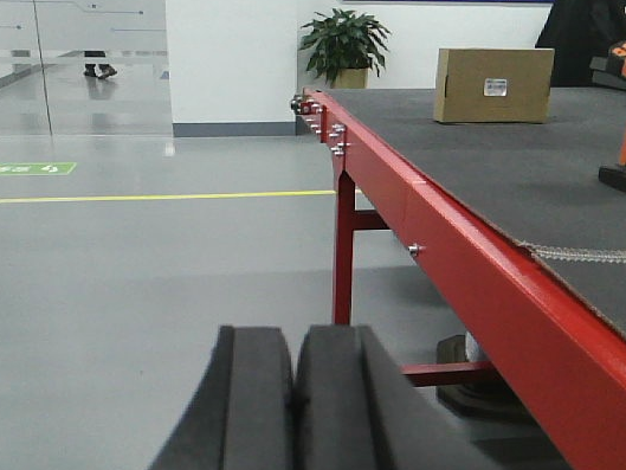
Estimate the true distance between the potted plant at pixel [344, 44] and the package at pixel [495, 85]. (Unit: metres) 2.913 metres
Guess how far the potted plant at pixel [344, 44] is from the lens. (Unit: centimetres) 396.5 centimetres
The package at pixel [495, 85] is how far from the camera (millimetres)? 1229 millimetres
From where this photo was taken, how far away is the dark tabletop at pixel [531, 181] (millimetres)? 832 millimetres
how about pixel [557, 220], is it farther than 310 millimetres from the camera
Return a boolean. true
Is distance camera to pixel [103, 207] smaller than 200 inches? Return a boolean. true
